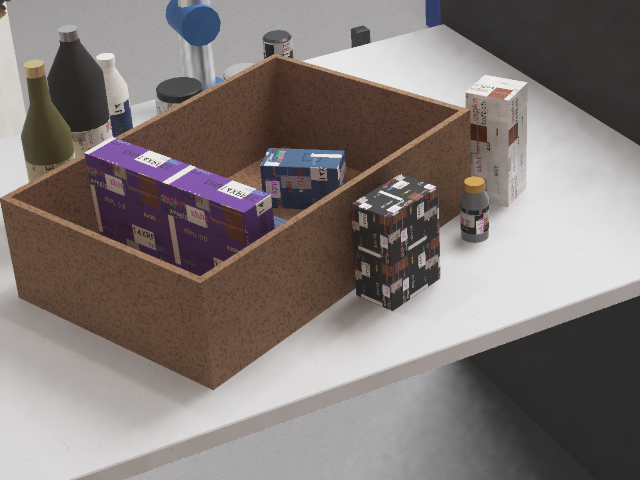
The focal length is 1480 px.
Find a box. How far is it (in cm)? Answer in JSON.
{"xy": [396, 241], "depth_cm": 207.3}
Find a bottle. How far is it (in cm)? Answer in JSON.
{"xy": [474, 211], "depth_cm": 224.2}
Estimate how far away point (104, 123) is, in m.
2.35
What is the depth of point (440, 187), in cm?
228.1
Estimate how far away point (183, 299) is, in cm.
193.8
